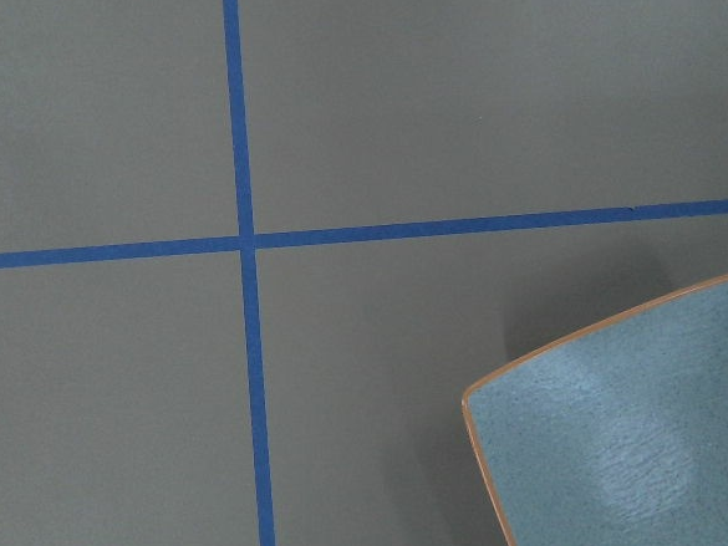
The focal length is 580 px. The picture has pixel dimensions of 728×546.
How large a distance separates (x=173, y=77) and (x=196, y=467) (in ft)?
0.869

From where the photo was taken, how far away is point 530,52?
406mm

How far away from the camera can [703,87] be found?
0.409 metres

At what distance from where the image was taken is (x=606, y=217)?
40.3cm

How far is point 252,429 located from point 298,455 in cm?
3.6

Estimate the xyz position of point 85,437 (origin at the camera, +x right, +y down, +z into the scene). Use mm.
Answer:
(-185, 109, 387)

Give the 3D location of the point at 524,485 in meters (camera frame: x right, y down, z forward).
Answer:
(0.094, 0.124, 0.338)

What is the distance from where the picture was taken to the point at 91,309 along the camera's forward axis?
39.0 cm

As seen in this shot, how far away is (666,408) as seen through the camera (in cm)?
34.3

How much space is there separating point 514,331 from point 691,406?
0.114 m

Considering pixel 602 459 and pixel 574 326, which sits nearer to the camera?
pixel 602 459

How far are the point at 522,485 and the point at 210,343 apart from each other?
0.217 metres

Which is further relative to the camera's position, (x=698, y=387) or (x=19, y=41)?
(x=19, y=41)

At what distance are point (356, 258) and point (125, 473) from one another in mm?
210

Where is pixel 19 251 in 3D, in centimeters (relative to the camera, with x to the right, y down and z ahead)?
(-23.1, -1.4, 39.0)

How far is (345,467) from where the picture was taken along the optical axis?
0.391 metres

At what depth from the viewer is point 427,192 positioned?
40.0cm

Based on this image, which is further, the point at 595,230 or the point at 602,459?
the point at 595,230

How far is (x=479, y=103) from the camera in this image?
1.324 ft

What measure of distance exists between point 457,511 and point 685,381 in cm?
16.8

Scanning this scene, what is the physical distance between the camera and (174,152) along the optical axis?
0.396 meters
